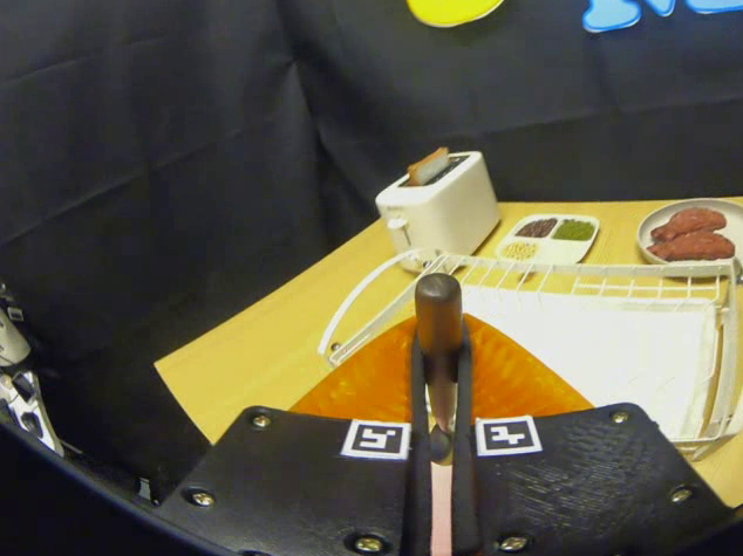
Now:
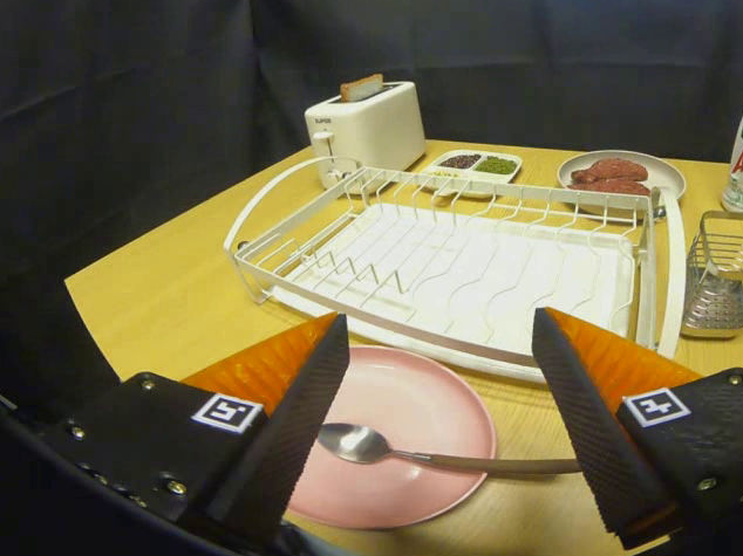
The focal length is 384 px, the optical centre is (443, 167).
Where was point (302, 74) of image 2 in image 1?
[364, 143]
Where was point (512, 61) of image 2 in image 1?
[577, 114]
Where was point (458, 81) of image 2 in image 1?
[524, 140]
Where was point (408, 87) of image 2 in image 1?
[475, 159]
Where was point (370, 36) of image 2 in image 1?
[428, 102]
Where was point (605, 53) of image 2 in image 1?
[669, 96]
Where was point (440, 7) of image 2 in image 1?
[494, 65]
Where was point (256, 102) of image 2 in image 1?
[320, 173]
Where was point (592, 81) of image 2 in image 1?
[660, 127]
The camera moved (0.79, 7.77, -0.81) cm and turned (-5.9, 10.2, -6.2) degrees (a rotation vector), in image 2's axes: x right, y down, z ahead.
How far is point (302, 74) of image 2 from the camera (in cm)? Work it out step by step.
Match in image 1: (364, 143)
Lens distortion: too large to triangulate
Estimated depth ≈ 99.0 cm
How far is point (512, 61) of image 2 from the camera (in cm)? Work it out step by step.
Match in image 1: (577, 114)
Lens distortion: too large to triangulate
Estimated depth ≈ 75.8 cm
